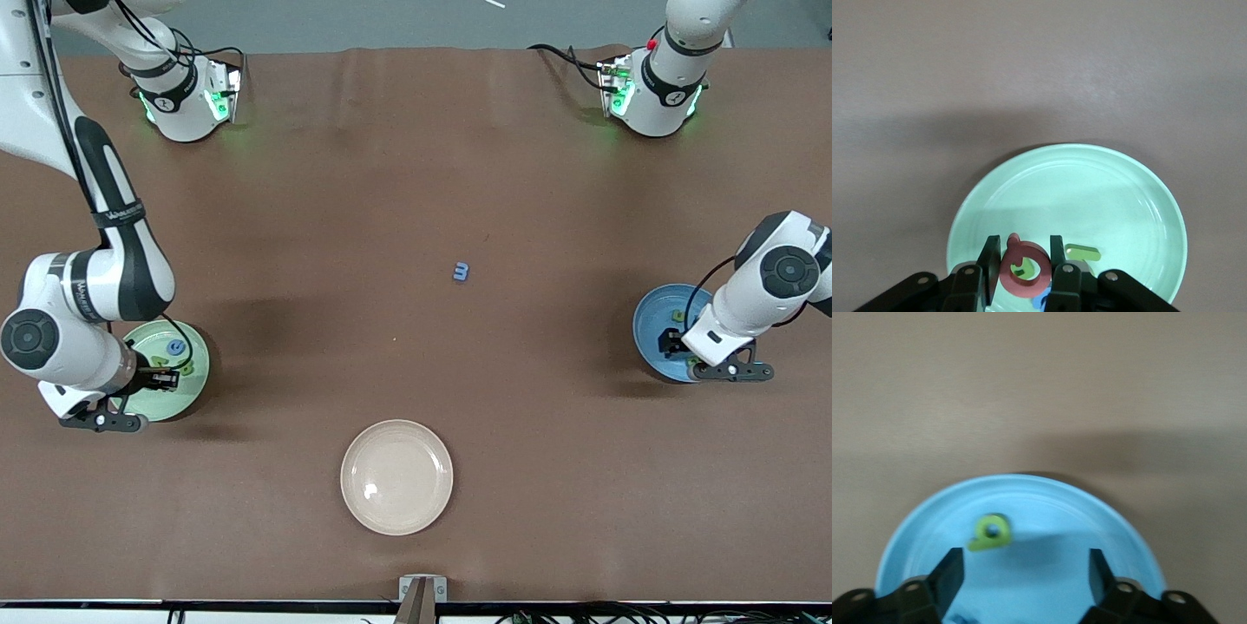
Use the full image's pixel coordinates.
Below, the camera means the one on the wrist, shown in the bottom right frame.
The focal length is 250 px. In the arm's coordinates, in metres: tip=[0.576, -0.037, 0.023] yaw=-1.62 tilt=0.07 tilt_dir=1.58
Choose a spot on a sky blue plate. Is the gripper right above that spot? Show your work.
Sky blue plate: pixel (1118, 534)
Spot straight below the gripper: (1029, 551)
Offset right in the image ≈ 0.061 m
Offset up in the image ≈ 0.019 m
Image right, in the arm's axes = (cos(yaw), sin(yaw)) = (cos(-1.62), sin(-1.62)) = (-0.049, -0.999)
Image up, in the arm's axes = (-sin(yaw), cos(yaw)) = (0.999, -0.049)
Move = offset right * image right + offset up * image up = 0.061 * (-0.049, -0.999) + 0.019 * (0.999, -0.049) = (0.016, -0.062) m
Goal = tip + move = (0.576, -0.037) + (0.016, -0.062) = (0.592, -0.099) m
Length of the move = sqrt(0.016^2 + (-0.062)^2) = 0.064 m
Lined up (within 0.02 m)? 0.064 >= 0.02, so no
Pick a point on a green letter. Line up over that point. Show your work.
Green letter: pixel (991, 532)
Spot straight below the gripper: (1029, 551)
Offset right in the image ≈ -0.028 m
Offset up in the image ≈ 0.015 m
Image right, in the arm's axes = (cos(yaw), sin(yaw)) = (cos(-1.62), sin(-1.62)) = (-0.049, -0.999)
Image up, in the arm's axes = (-sin(yaw), cos(yaw)) = (0.999, -0.049)
Move = offset right * image right + offset up * image up = -0.028 * (-0.049, -0.999) + 0.015 * (0.999, -0.049) = (0.016, 0.027) m
Goal = tip + move = (0.576, -0.037) + (0.016, 0.027) = (0.592, -0.010) m
Length of the move = sqrt(0.016^2 + 0.027^2) = 0.031 m
Already lined up (within 0.02 m)? 0.031 >= 0.02, so no
